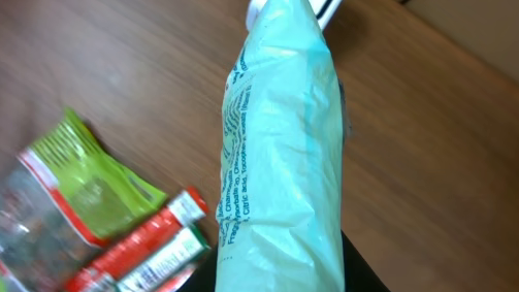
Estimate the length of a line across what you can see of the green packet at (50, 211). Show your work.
Physical size: about 12.1 cm
Endpoints: (13, 169), (91, 256)
Size in the image = sqrt((91 - 13)^2 + (256 - 169)^2) = 117 px
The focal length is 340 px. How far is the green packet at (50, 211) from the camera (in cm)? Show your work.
Distance = focal length * physical size / size in the image = 340 * 12.1 / 117 = 35.2 cm
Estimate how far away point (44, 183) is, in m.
0.341
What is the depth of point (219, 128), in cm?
40.0
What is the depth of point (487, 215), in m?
0.418
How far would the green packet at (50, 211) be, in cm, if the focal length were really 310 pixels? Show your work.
Distance = focal length * physical size / size in the image = 310 * 12.1 / 117 = 32.1 cm
